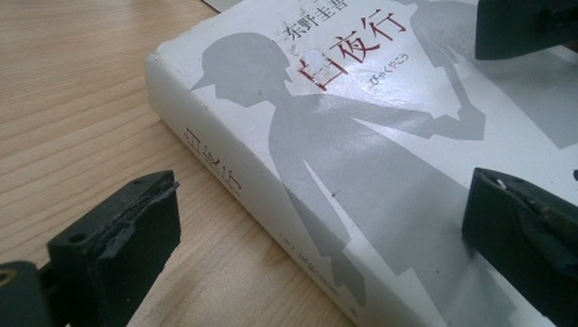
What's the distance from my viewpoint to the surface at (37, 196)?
It's 12.3 cm away.
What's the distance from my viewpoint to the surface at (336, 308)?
It's 12.1 cm away.
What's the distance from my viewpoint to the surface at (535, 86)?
It's 12.8 cm away.
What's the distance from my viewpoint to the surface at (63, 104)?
It's 15.3 cm away.
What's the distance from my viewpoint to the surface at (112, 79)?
It's 17.0 cm away.
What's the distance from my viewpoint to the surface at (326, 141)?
It's 11.3 cm away.
